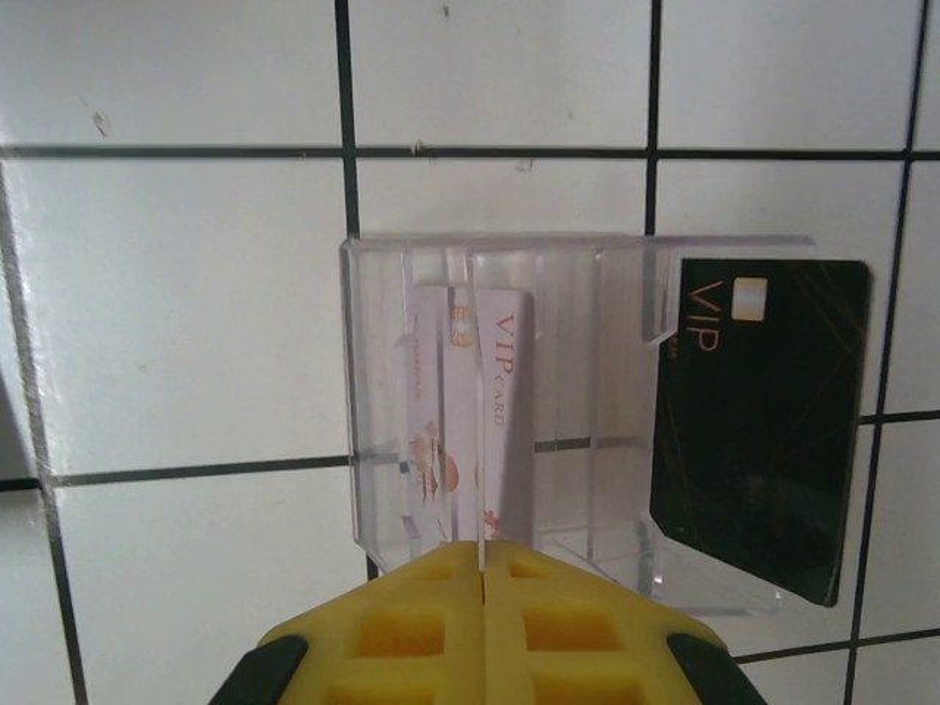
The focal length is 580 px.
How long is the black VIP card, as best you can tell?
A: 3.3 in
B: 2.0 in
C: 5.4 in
A
